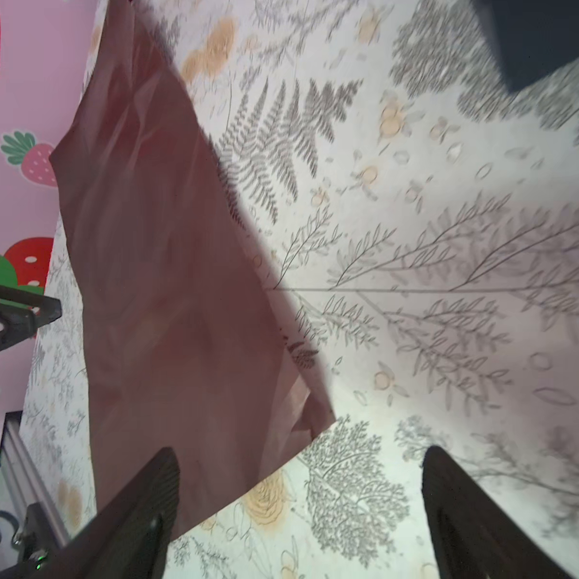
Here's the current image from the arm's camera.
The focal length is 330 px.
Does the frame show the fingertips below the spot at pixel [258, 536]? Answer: No.
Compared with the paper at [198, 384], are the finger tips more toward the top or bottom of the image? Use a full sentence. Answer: The finger tips are nearer the bottom of the image than the paper at [198, 384].
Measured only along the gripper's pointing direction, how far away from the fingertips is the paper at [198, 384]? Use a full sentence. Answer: The paper at [198, 384] lies ahead of the gripper tips, along the gripper axis, by 4.7 in.
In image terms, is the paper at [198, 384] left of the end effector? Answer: Yes.
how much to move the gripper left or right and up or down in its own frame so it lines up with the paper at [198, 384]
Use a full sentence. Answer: Aligning the claw with the paper at [198, 384] in gripper coordinates takes 2.9 in left and 3.3 in down.
